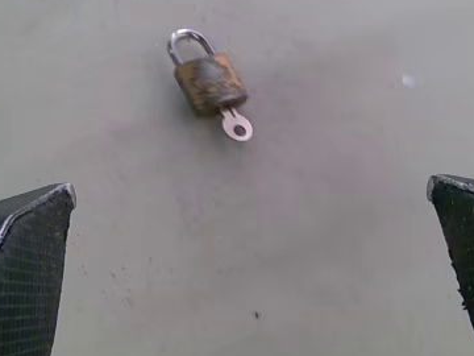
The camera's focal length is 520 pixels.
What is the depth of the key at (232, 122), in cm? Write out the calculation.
Real size ≈ 1.6 cm
Endpoints: (222, 112), (249, 139)
Size in the image = √((249 - 222)² + (139 - 112)²) = 38 px
Depth = focal length · real size / size in the image = 520 · 1.6 / 38 = 21.9 cm
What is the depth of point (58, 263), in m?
0.094
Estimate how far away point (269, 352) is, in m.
0.178
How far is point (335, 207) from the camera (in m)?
0.206
